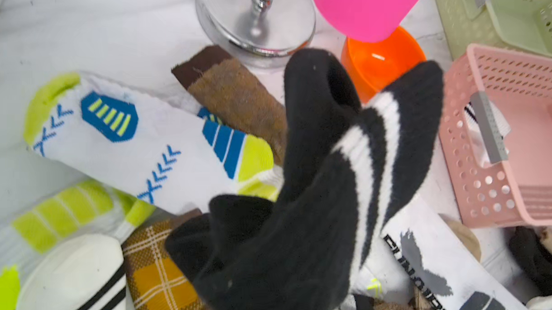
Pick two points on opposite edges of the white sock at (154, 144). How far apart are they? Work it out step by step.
Physical span: about 8.1 cm
Edges: (135, 195), (170, 105)
Span in pixels = sqrt((170 - 135)^2 + (195 - 105)^2) = 97 px
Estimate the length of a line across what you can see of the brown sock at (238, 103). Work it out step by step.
Physical span: about 5.2 cm
Edges: (223, 122), (258, 80)
Span in pixels = sqrt((258 - 223)^2 + (122 - 80)^2) = 55 px
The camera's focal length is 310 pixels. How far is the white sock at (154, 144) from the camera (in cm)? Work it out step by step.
Distance = focal length * physical span / span in pixels = 310 * 8.1 / 97 = 25.9 cm
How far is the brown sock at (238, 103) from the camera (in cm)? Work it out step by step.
Distance = focal length * physical span / span in pixels = 310 * 5.2 / 55 = 29.3 cm
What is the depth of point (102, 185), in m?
0.235
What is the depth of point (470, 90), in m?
0.363
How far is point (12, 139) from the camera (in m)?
0.245
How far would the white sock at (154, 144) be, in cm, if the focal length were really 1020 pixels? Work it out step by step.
Distance = focal length * physical span / span in pixels = 1020 * 8.1 / 97 = 85.2 cm
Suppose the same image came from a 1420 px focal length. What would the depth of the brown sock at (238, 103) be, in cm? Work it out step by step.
Distance = focal length * physical span / span in pixels = 1420 * 5.2 / 55 = 134.3 cm
